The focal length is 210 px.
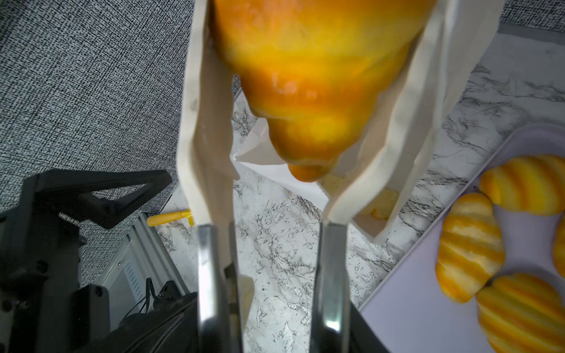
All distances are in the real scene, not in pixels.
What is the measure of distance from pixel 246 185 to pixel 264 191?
0.047 m

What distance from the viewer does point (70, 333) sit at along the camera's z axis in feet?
0.436

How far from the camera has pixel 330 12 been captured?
0.175ft

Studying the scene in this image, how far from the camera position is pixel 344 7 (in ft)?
0.172

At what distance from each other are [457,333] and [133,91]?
0.672 meters

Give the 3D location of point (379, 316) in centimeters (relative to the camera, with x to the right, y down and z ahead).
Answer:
(14.0, 19.0, 32.0)

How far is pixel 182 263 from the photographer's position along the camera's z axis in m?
0.497

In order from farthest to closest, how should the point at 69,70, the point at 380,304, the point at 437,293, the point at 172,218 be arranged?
the point at 172,218 > the point at 69,70 > the point at 380,304 > the point at 437,293

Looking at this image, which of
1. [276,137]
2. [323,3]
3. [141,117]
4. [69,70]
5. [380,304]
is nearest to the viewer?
[323,3]

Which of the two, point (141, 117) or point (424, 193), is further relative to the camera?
point (141, 117)

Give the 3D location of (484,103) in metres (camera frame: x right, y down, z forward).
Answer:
(0.307, -0.106, 0.327)

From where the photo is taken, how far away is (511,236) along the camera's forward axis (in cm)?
28.2

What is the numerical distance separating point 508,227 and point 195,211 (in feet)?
1.281

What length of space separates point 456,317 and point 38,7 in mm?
724

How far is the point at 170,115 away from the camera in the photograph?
52.2 cm

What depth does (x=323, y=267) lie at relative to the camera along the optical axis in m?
0.065

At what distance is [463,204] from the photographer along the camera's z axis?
11.31 inches

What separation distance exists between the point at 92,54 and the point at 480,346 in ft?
2.362

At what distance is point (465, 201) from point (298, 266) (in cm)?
26.4

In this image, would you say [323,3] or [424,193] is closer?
[323,3]

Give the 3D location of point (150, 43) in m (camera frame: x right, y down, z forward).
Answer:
(-0.276, -0.260, 0.415)

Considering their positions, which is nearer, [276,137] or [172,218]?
[276,137]

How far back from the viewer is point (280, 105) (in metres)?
0.073
